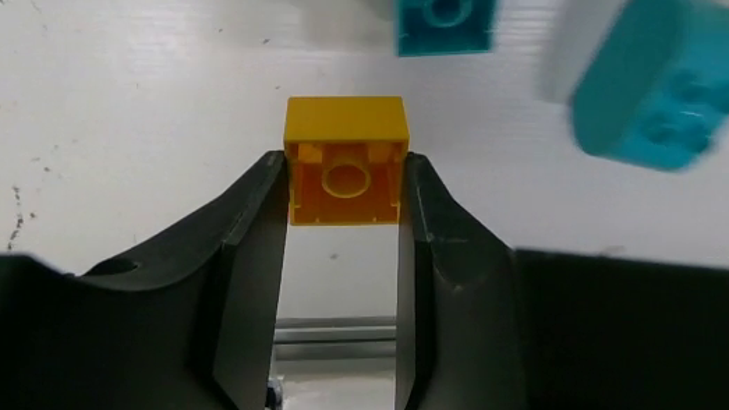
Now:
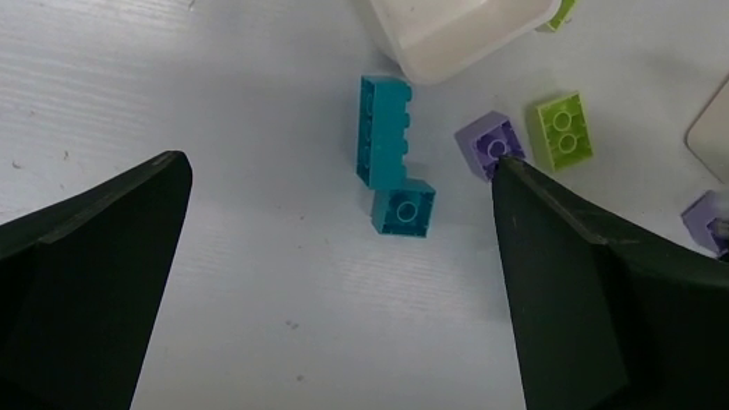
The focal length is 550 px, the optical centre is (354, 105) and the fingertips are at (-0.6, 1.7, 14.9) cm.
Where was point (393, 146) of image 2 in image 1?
out of view
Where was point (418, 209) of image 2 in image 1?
[473, 0]
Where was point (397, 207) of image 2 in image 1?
out of view
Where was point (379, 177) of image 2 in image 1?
out of view
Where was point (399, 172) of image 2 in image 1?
out of view
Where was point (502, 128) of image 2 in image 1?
out of view
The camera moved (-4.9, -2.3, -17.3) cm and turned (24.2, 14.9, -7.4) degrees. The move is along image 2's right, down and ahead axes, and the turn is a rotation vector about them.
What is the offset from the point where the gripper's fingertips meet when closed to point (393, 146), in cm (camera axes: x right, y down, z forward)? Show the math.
Match in image 1: out of view, so can't triangulate
Estimated depth ≈ 31.6 cm
Right of the camera = (x - centre x) * depth / focal length = (393 - 354) * 31.6 / 550 = 2.2 cm
Down from the camera = (y - centre y) * depth / focal length = (146 - 105) * 31.6 / 550 = 2.4 cm
From the fingertips = (right, down, depth) - fingertips = (2.2, 2.4, 31.6) - (-0.6, 1.7, 14.9) = (2.8, 0.7, 16.7) cm
Between the fingers? no
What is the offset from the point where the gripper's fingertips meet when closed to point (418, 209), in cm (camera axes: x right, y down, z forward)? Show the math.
Match in image 1: (473, 0)
Lens distortion: small
Corrected for the turn = (473, 0) rotated by (-24.2, -14.9, 7.4) degrees = (324, 243)
Parallax in x = 324 - 418 = -94 px
Pixels from centre = 324 - 354 = -30 px
Depth = (focal length * move right - pixels from centre * move ahead) / parallax = (550 * (-4.9) - (-30) * (-17.3)) / (-94) = (-2695 - 519) / (-94) = -3214 / (-94) = 34.2 cm
Right of the camera = (x - centre x) * depth / focal length = (418 - 354) * 34.2 / 550 = 4.0 cm
Down from the camera = (y - centre y) * depth / focal length = (209 - 105) * 34.2 / 550 = 6.5 cm
From the fingertips = (right, down, depth) - fingertips = (4.0, 6.5, 34.2) - (-0.6, 1.7, 14.9) = (4.6, 4.8, 19.3) cm
Between the fingers? no
